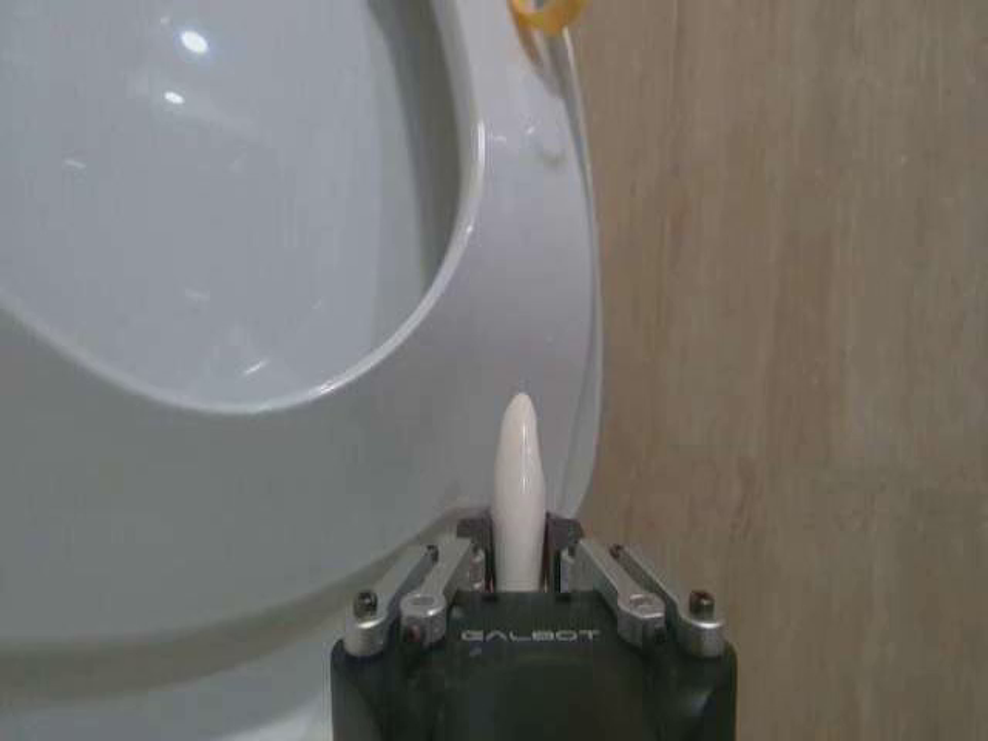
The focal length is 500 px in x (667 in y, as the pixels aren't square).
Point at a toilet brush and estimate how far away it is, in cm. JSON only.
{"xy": [517, 482], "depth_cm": 17.9}
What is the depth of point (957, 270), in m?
0.400
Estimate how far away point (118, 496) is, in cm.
15.4
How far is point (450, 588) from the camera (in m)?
0.131
